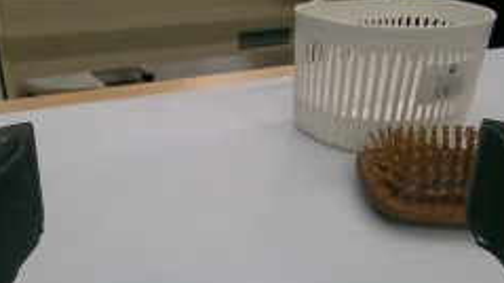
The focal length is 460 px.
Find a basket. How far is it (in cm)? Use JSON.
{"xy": [389, 51], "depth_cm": 30.9}
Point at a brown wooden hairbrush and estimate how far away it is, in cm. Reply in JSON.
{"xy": [414, 165], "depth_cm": 28.2}
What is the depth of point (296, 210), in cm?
28.3
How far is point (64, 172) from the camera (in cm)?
32.6
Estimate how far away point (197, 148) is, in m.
0.36
